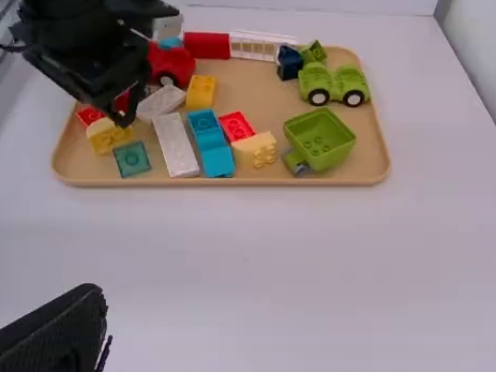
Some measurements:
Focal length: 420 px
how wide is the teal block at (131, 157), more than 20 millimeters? yes
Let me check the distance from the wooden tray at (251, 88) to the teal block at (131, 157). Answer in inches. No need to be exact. approximately 8 inches
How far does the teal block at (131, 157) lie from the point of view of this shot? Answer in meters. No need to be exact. approximately 0.46 meters
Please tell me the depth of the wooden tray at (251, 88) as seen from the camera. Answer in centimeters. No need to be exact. approximately 58 centimeters
